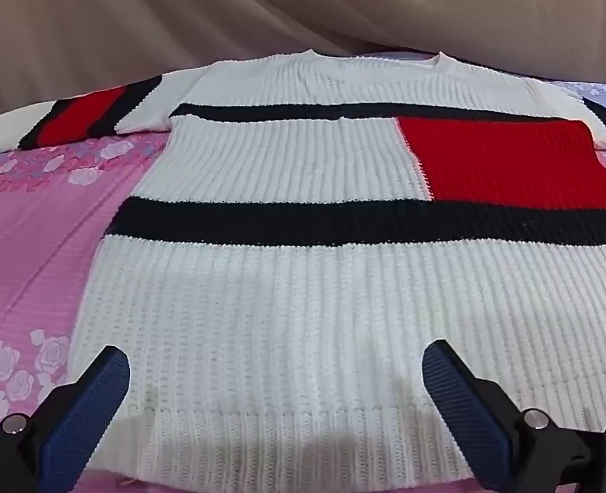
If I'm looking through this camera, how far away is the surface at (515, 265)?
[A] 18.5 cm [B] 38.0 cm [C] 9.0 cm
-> [A] 18.5 cm
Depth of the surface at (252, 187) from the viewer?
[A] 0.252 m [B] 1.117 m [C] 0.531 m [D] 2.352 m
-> [A] 0.252 m
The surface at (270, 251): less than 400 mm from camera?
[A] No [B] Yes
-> [B] Yes
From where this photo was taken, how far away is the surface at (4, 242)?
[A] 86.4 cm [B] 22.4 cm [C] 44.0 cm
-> [B] 22.4 cm
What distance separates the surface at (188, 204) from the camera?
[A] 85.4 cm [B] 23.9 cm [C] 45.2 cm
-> [B] 23.9 cm
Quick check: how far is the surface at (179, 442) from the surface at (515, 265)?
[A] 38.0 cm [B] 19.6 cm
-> [B] 19.6 cm
